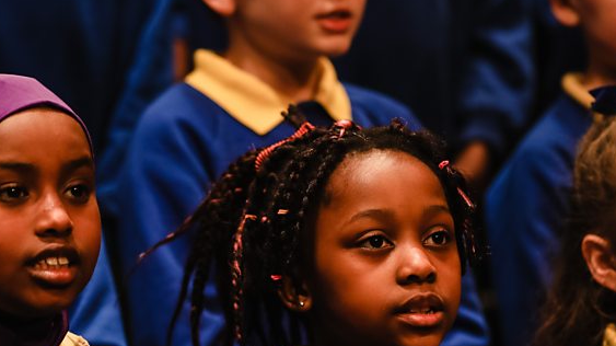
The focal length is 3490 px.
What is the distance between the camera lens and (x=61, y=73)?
24.9 ft

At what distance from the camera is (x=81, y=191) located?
485 centimetres

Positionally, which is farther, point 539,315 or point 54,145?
point 539,315

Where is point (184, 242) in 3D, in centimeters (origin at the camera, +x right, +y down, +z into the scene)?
(-24, 13, 667)

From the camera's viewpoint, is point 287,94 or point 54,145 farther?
point 287,94

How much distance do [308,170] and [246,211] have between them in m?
0.19

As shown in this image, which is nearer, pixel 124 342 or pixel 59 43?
pixel 124 342

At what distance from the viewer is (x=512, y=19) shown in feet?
30.0

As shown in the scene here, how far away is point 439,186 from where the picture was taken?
17.8ft

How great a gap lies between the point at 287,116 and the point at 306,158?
2.61 feet

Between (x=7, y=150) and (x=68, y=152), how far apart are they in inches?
4.6

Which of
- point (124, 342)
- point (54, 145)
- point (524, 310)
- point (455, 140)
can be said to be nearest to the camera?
point (54, 145)

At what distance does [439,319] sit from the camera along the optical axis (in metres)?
5.26

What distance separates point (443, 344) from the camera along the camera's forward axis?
22.8ft

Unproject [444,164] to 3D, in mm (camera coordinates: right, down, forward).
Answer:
(218, -13, 5560)

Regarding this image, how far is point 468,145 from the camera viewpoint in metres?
8.72

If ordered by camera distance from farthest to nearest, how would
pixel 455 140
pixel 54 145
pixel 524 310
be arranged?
pixel 455 140
pixel 524 310
pixel 54 145

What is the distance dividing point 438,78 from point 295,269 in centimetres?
317

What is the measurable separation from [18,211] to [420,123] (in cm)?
394

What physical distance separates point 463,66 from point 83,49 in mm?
1621

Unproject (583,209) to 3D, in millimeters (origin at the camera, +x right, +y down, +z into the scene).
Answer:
(504, 67, 6372)

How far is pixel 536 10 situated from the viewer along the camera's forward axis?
9557 millimetres

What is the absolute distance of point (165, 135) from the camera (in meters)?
6.81
